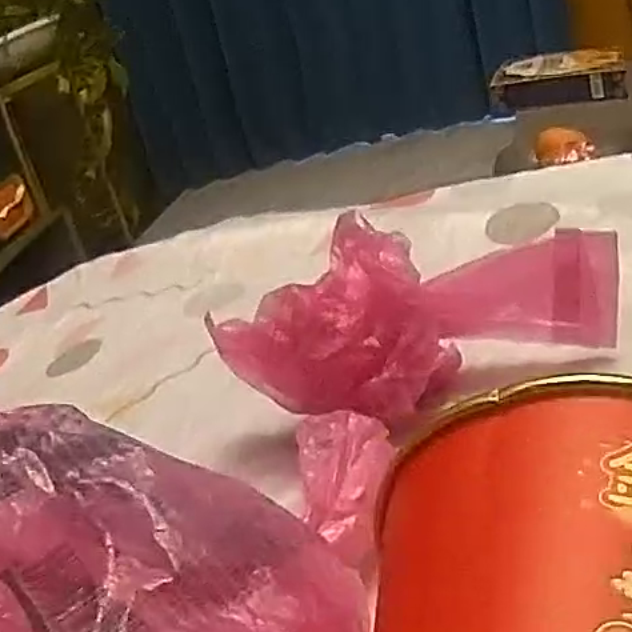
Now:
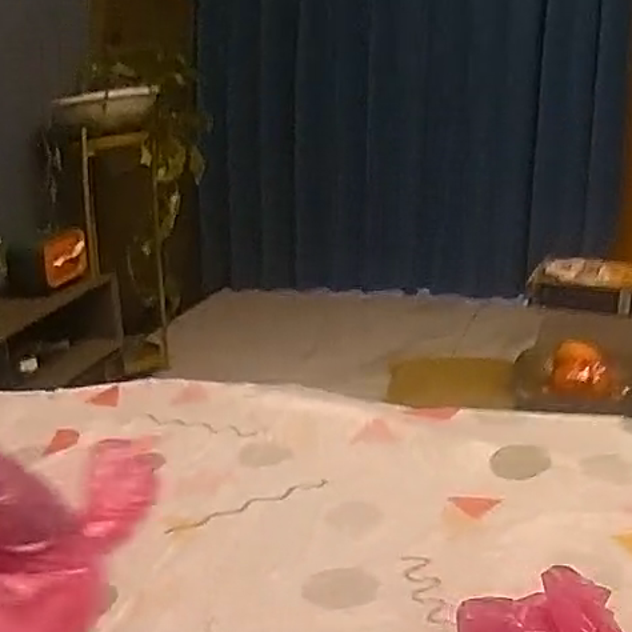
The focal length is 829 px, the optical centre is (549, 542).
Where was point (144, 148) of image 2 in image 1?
[59, 76]
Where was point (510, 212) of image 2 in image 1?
[455, 36]
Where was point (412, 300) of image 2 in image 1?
[378, 147]
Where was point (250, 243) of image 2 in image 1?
[198, 138]
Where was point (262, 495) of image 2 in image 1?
[214, 342]
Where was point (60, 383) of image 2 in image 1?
hidden
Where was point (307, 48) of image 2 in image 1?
out of view
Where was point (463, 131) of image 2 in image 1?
out of view
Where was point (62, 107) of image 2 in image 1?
out of view
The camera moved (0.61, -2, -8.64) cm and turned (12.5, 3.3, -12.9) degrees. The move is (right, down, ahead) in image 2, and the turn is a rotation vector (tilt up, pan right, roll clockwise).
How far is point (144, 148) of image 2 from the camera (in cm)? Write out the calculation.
In image 1: (59, 76)
Lens distortion: too large to triangulate
Depth by eye ≈ 184.7 cm
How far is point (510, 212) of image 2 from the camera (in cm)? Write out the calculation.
In image 1: (455, 36)
Lens distortion: too large to triangulate
Depth by eye ≈ 294.0 cm
